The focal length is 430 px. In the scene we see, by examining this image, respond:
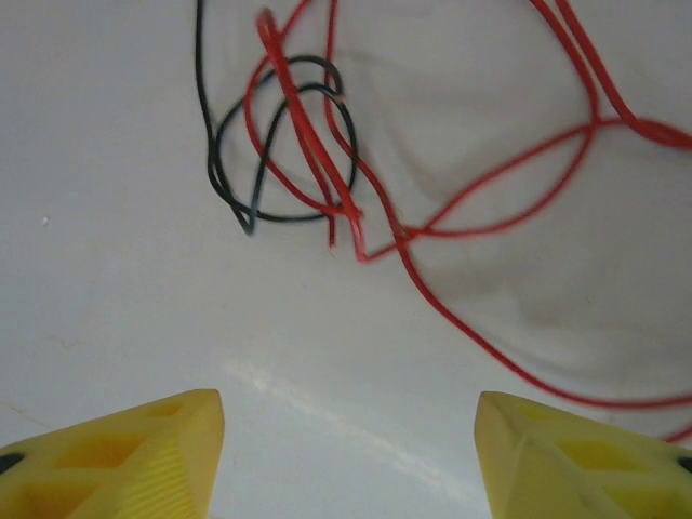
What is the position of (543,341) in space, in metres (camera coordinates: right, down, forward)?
(0.078, 0.032, 0.165)

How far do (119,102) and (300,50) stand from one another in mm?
108

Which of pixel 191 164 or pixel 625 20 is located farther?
pixel 191 164

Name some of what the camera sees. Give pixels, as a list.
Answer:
- knot [306, 127]

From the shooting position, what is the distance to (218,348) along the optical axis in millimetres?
208

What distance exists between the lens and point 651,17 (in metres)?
0.16

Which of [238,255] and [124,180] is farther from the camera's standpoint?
[124,180]

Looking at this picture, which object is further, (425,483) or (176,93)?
(176,93)

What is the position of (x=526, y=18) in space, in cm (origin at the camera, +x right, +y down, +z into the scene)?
(7.3, -9.7, 17.0)

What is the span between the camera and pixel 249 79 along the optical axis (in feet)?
0.68

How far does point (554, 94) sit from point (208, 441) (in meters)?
0.17

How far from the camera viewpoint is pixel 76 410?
234 millimetres

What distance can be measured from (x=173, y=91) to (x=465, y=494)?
0.23 m

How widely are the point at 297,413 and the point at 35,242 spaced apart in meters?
0.19

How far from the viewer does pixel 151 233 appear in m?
0.22

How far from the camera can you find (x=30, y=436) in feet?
0.81

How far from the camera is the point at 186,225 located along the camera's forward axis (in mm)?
215

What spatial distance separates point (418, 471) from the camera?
177 mm
